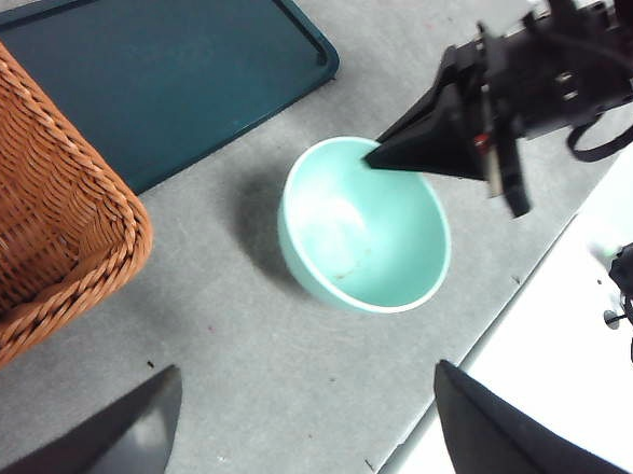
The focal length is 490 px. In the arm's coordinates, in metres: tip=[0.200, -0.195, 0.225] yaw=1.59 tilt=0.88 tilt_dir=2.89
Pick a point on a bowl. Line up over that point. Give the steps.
Bowl: at (365, 225)
Spot straight below the gripper: (207, 457)
Gap right in the picture: about 0.102 m
Gap up in the picture: about 0.167 m
Picture right, in the arm's axes = (cos(yaw), sin(yaw)) = (cos(1.59), sin(1.59)) = (-0.019, 1.000)
Picture up, in the arm's axes = (-sin(yaw), cos(yaw)) = (-1.000, -0.019)
Move = gap right * picture right + gap up * picture up = 0.102 * (-0.019, 1.000) + 0.167 * (-1.000, -0.019) = (-0.169, 0.099) m
New position = tip + move = (0.200, -0.195) + (-0.169, 0.099) = (0.031, -0.096) m
Distance to move = sqrt((-0.169)^2 + 0.099^2) = 0.196 m
Lined up to begin with (within 0.02 m)? 0.196 >= 0.02, so no
